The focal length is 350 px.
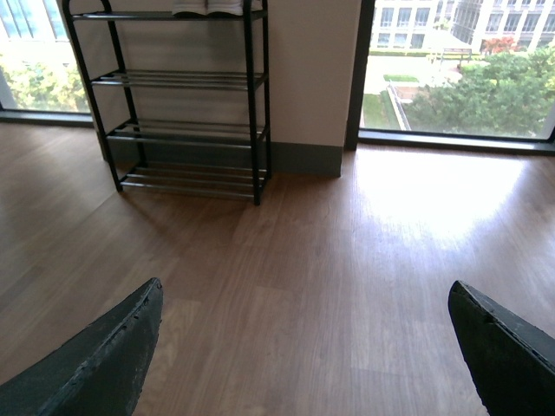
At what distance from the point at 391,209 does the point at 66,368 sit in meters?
1.080

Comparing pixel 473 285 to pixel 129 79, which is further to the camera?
pixel 129 79

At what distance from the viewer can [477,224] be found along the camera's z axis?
39.53 inches

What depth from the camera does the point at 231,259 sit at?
0.874 metres

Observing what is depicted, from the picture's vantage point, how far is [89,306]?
74.8cm

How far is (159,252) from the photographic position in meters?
0.896

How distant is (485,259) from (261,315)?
586mm

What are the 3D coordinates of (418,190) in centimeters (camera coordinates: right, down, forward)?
(47.8, -7.5, 117.1)

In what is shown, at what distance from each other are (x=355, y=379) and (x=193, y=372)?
29.1 cm

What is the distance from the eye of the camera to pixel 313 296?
0.769 metres

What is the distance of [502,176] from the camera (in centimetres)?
126.5

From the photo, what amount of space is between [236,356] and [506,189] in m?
1.082

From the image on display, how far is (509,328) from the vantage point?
0.252 ft

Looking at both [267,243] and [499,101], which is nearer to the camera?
[267,243]

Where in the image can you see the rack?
[178, 104]

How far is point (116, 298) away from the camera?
0.769 meters

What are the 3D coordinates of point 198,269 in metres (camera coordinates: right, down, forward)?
(-0.194, 0.141, 0.843)

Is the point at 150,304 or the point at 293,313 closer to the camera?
the point at 150,304
